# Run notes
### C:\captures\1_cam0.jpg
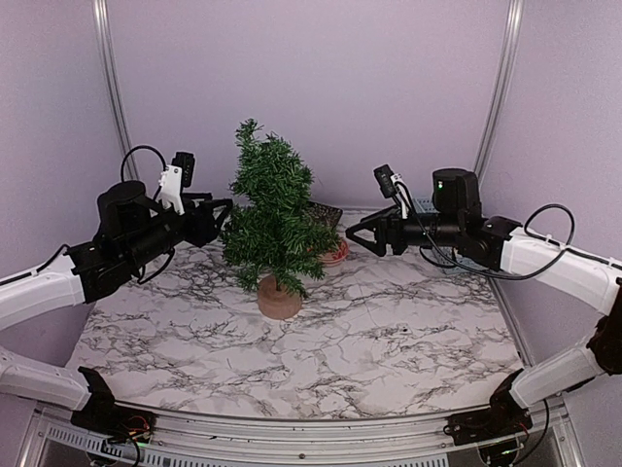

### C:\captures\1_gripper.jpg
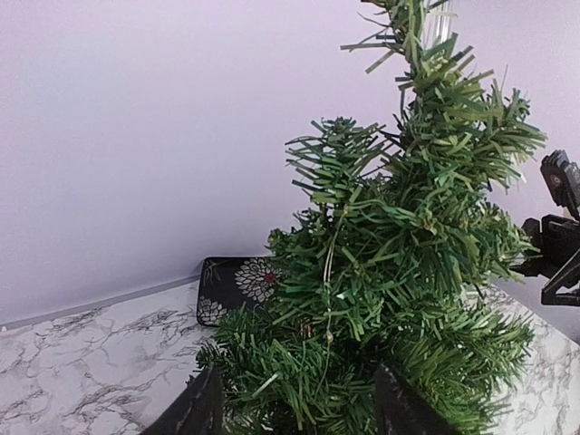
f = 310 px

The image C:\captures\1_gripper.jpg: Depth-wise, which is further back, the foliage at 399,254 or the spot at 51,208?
spot at 51,208
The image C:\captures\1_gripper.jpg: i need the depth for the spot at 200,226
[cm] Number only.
58.3
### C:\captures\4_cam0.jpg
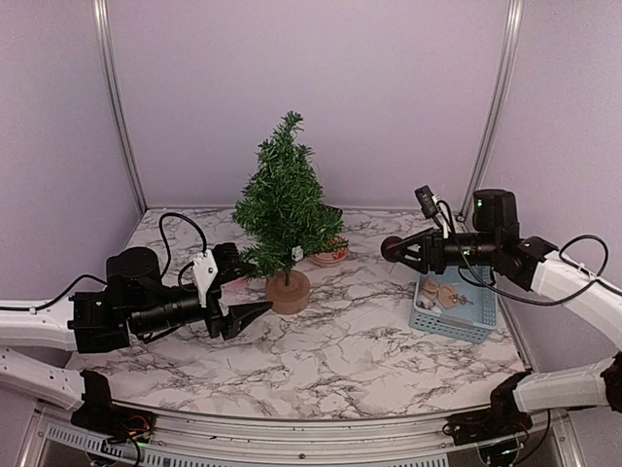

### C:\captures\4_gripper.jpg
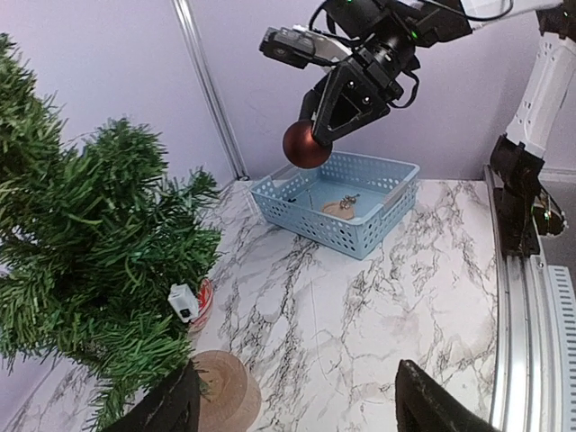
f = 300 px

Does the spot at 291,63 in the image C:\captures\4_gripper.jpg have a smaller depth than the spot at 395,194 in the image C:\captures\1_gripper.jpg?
No
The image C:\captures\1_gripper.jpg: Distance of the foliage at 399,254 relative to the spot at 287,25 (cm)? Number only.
53.5
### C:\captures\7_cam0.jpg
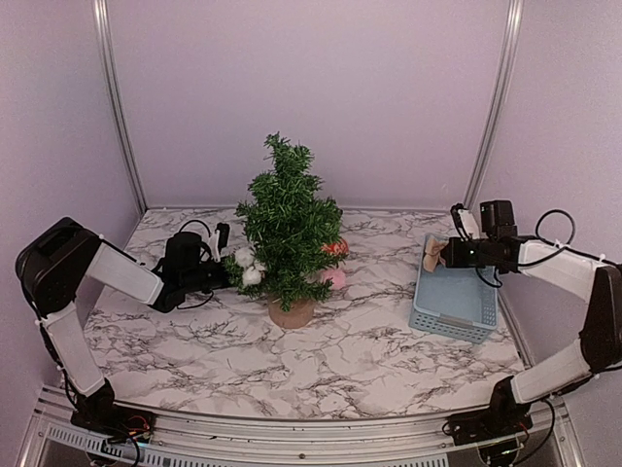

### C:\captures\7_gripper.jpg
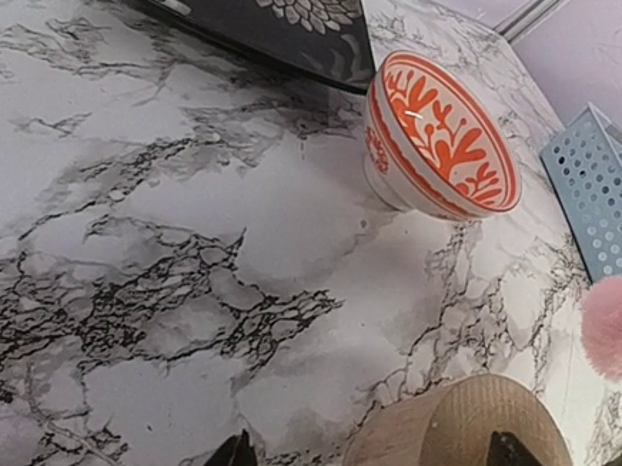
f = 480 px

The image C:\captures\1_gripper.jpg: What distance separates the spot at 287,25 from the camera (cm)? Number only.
48.2
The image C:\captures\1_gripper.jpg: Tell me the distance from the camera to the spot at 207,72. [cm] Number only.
45.4
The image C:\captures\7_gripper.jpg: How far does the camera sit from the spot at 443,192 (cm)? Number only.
23.1
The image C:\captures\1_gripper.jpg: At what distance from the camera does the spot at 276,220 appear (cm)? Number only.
68.4
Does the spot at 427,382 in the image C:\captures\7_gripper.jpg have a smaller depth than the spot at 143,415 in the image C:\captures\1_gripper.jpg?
Yes
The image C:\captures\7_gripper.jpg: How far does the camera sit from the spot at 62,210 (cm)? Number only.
17.3
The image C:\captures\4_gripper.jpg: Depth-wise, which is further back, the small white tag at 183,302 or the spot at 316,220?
spot at 316,220
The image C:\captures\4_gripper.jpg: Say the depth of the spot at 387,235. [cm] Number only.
52.8
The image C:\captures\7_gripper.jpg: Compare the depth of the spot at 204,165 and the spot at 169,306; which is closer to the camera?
spot at 169,306
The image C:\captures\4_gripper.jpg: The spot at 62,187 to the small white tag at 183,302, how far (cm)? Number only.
11.7
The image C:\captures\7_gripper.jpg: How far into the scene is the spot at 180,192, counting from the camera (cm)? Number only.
21.0
